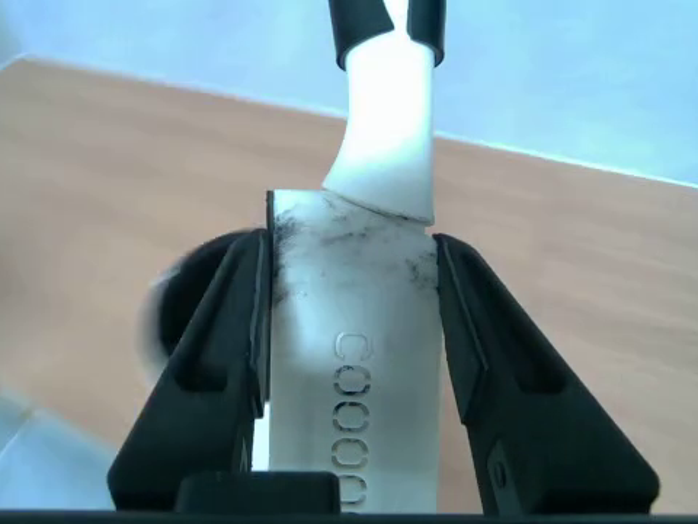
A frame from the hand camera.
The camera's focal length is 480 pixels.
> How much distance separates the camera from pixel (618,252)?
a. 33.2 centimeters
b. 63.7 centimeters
b
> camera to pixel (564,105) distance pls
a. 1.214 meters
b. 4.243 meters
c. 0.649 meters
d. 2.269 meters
c
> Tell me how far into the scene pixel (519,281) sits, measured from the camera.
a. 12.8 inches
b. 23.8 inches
b
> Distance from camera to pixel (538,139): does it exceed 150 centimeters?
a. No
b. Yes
a
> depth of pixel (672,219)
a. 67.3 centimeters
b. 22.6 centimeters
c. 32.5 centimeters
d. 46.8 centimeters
a
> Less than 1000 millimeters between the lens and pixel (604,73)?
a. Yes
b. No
a
